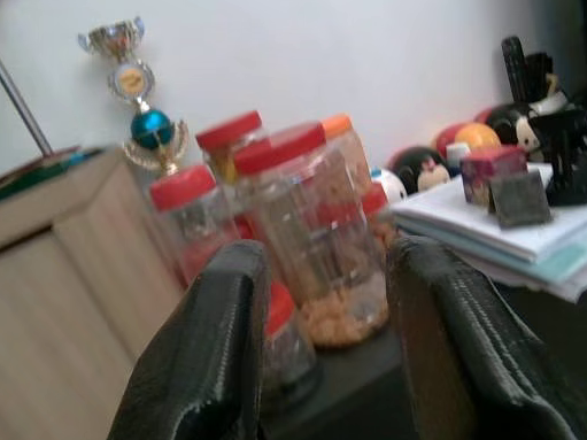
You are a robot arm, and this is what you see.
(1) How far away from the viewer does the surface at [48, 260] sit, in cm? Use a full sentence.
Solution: The z-distance from the camera to the surface at [48, 260] is 21.8 centimeters.
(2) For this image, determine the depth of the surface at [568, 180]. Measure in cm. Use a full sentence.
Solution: Measured from the camera, the surface at [568, 180] is 57.9 centimeters away.
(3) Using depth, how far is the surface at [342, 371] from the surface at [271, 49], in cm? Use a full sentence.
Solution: Taking depth into account, the surface at [342, 371] and the surface at [271, 49] are 56.5 centimeters apart.
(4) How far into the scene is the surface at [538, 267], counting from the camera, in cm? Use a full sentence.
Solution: Relative to the camera, the surface at [538, 267] sits at a depth of 51.5 centimeters.
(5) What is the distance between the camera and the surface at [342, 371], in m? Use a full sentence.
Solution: From the viewpoint of this photo, the surface at [342, 371] is 0.537 meters away.
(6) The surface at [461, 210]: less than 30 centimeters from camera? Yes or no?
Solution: no
